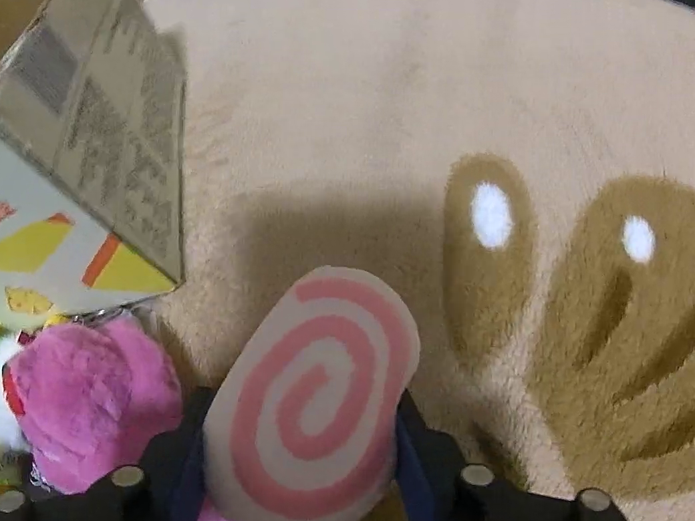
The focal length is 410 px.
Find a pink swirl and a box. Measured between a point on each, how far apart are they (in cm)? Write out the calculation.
Pink swirl: pixel (295, 503), depth ≈ 8.9 cm
Box: pixel (12, 190), depth ≈ 9.3 cm
Gap across the image ≈ 11.3 cm
Depth gap = 9.3 - 8.9 = 0.4 cm
Total distance = sqrt(gap across the image^2 + depth gap^2) = sqrt(11.3^2 + 0.4^2) = 11.3 cm
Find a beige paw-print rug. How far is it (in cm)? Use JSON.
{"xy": [584, 178], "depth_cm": 15.6}
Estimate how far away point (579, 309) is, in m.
0.14
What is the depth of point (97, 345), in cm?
12.9
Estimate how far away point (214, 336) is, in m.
0.17
